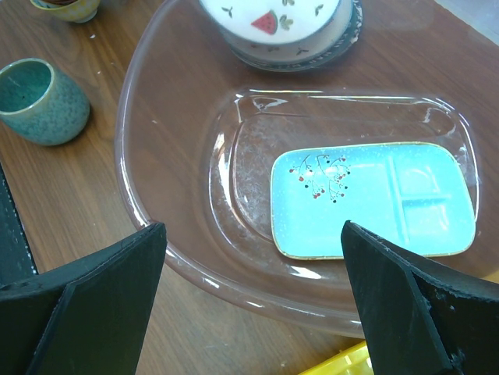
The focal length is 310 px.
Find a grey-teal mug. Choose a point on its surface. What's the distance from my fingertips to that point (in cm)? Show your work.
Where the fingertips would meet: pixel (252, 229), depth ≈ 14.9 cm
Grey-teal mug: pixel (44, 105), depth ≈ 38.4 cm
Forward = object depth − fingertip depth = 38.4 − 14.9 = 23.5 cm
Right of the fingertips ≈ -26.7 cm
Down from the fingertips ≈ -12.7 cm
Straight-line distance = √(forward² + right² + down²) = √(23.5² + (-26.7)² + (-12.7)²) = 37.8 cm
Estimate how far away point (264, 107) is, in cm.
44.1
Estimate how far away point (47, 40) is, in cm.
54.4
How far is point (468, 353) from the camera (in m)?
0.063
